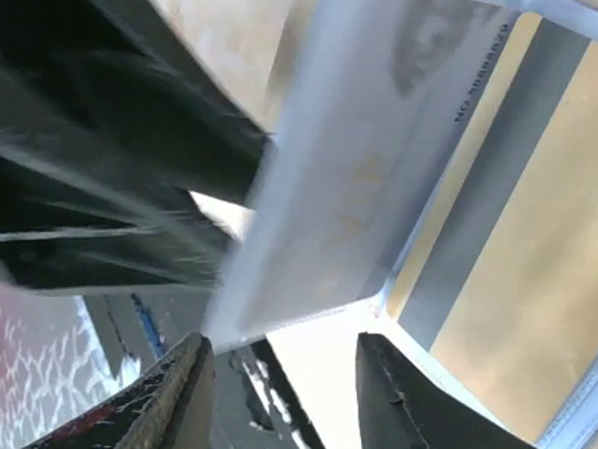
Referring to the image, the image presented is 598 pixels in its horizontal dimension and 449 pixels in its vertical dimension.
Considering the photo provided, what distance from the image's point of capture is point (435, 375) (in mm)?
182

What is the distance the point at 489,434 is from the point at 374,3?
78mm

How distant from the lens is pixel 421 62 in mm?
142

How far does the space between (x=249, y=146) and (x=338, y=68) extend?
54 mm

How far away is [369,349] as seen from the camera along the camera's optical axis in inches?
5.01

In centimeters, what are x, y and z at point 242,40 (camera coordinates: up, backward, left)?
(6.8, -25.2, 2.1)

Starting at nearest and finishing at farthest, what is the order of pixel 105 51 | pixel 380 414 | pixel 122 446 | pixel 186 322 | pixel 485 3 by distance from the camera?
pixel 122 446 → pixel 380 414 → pixel 485 3 → pixel 105 51 → pixel 186 322

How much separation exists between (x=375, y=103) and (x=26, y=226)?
9.6 centimetres

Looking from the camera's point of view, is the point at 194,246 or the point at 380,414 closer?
the point at 380,414

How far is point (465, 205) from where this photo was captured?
0.559 feet

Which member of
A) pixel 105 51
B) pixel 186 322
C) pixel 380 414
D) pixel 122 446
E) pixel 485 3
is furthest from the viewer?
pixel 186 322

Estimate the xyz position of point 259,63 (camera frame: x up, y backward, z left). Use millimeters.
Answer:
(58, -244, 14)

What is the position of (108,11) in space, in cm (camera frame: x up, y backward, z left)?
(5.2, -16.6, 4.7)

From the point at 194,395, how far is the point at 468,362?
0.087 metres

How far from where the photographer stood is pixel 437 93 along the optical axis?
15.2 centimetres

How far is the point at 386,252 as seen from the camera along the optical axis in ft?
0.594

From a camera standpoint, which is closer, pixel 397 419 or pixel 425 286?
pixel 397 419

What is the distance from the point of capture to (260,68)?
0.243m

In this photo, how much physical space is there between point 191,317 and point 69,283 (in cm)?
10.8

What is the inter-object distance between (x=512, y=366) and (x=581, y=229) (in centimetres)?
3.8

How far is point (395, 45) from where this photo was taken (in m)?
0.133

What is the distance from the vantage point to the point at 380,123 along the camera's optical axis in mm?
144

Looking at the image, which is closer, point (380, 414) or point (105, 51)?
point (380, 414)
